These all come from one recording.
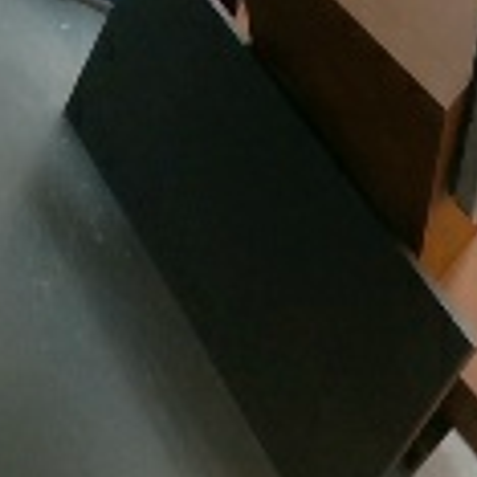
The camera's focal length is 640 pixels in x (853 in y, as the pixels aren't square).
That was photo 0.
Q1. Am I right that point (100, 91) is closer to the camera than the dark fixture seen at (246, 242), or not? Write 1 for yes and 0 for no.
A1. 0

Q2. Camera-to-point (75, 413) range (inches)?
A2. Roughly 4.9 inches.

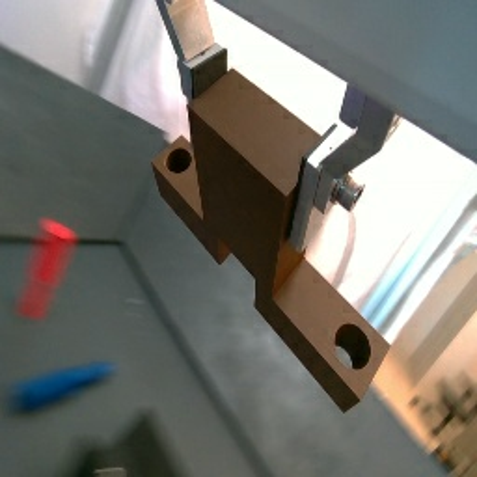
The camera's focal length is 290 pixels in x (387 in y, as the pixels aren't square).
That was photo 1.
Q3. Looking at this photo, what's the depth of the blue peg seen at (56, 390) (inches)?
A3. Somewhere near 12.0 inches.

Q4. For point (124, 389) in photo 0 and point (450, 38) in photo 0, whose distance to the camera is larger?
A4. The farther one is point (124, 389) in photo 0.

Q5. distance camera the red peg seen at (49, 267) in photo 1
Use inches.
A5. The red peg seen at (49, 267) in photo 1 sits about 13.3 inches away.

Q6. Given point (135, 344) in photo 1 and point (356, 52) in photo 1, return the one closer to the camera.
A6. The nearer one is point (356, 52) in photo 1.

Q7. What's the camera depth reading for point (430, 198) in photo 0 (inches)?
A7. I'd say 4.8 inches.

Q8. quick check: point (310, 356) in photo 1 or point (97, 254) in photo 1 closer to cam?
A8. Point (310, 356) in photo 1 is nearer the lens.

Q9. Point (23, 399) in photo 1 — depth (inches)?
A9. Estimated at 11.4 inches.

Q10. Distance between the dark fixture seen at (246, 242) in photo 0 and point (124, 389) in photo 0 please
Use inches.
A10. Estimated: 1.5 inches.

